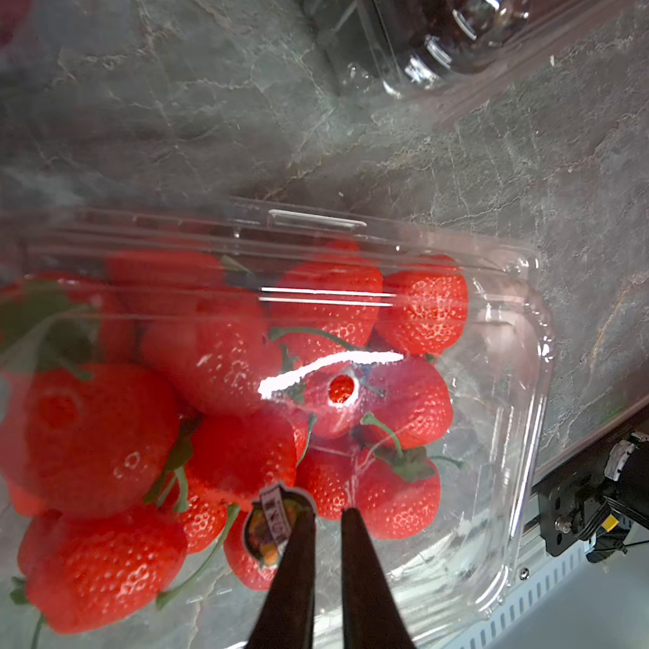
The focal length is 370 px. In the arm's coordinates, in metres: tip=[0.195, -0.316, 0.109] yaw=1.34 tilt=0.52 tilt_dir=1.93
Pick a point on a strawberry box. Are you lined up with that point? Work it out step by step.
Strawberry box: pixel (208, 365)
Where the gripper would land: (292, 468)
Offset right in the picture: about -0.024 m
Offset up in the picture: about 0.036 m
Picture right, in the arm's axes = (cos(yaw), sin(yaw)) = (cos(1.34), sin(1.34)) = (0.229, 0.973)
Picture up, in the arm's axes = (-sin(yaw), cos(yaw)) = (-0.973, 0.229)
Move = offset right * picture right + offset up * picture up = -0.024 * (0.229, 0.973) + 0.036 * (-0.973, 0.229) = (-0.041, -0.015) m
Goal = tip + move = (0.195, -0.316) + (-0.041, -0.015) = (0.154, -0.331) m
Distance to move = sqrt((-0.041)^2 + (-0.015)^2) = 0.044 m
Lined up (within 0.02 m)? 0.044 >= 0.02, so no
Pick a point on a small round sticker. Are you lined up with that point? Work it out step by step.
Small round sticker: pixel (271, 528)
Where the gripper would land: (292, 468)
Offset right in the picture: about -0.013 m
Offset up in the picture: about 0.000 m
Picture right, in the arm's axes = (cos(yaw), sin(yaw)) = (cos(1.34), sin(1.34)) = (0.229, 0.973)
Picture up, in the arm's axes = (-sin(yaw), cos(yaw)) = (-0.973, 0.229)
Move = offset right * picture right + offset up * picture up = -0.013 * (0.229, 0.973) + 0.000 * (-0.973, 0.229) = (-0.003, -0.013) m
Goal = tip + move = (0.195, -0.316) + (-0.003, -0.013) = (0.192, -0.329) m
Distance to move = sqrt((-0.003)^2 + (-0.013)^2) = 0.013 m
Lined up (within 0.02 m)? 0.013 < 0.02, so yes
